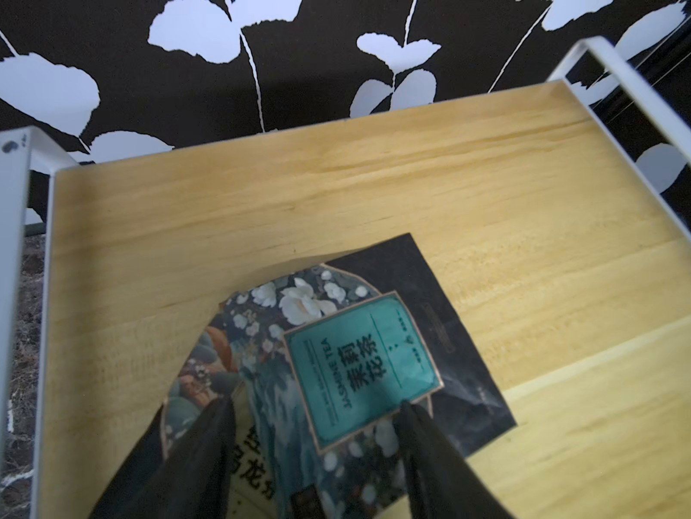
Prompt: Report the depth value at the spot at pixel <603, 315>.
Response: 5.3 inches.

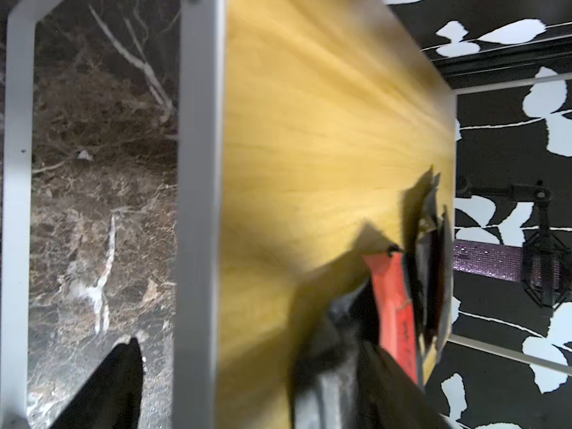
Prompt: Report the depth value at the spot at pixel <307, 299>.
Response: 3.9 inches.

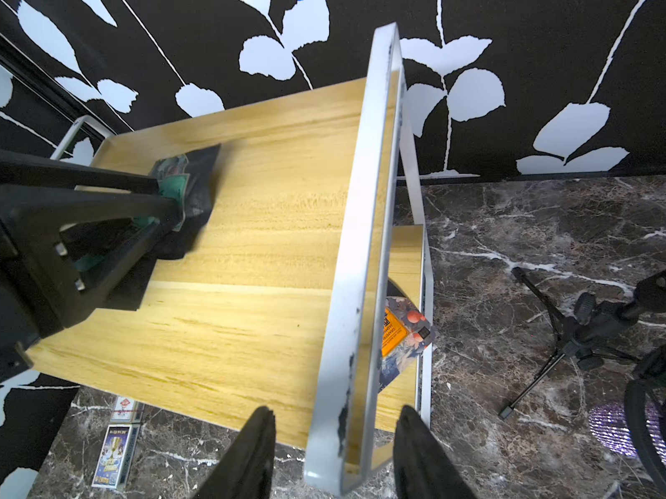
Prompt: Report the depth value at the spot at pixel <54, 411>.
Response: 22.9 inches.

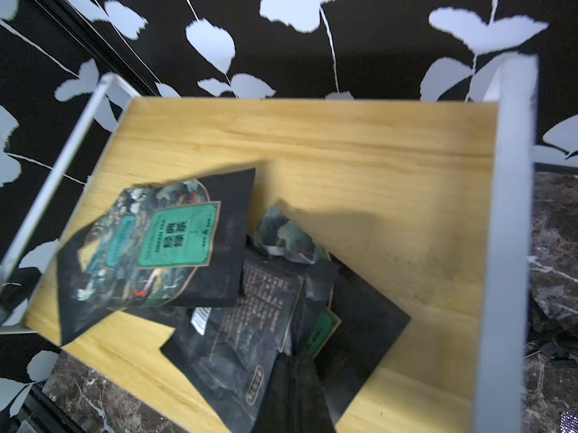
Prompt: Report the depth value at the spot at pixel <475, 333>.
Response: 4.0 inches.

